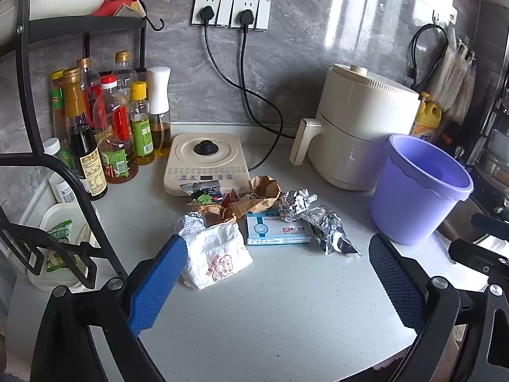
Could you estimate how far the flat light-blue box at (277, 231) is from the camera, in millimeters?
359 millimeters
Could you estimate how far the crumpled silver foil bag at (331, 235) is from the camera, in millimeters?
346 millimeters
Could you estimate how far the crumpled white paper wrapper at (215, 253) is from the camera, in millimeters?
291 millimeters
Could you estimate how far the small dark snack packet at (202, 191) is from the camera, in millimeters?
339 millimeters
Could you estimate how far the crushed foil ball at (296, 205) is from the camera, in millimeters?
362 millimeters
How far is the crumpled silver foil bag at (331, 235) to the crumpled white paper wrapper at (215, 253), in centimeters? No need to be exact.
18 centimeters
